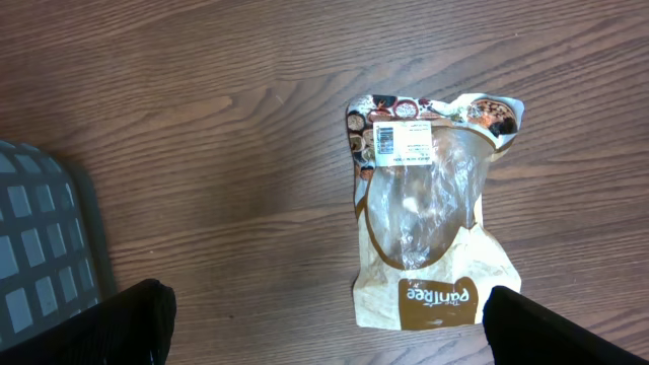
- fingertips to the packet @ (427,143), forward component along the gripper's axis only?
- 19.4cm
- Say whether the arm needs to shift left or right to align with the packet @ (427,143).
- right
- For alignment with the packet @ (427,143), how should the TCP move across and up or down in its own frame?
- right by 8.7cm, down by 2.0cm
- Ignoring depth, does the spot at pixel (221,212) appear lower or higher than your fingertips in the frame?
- higher
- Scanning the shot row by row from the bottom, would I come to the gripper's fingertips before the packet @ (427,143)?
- yes
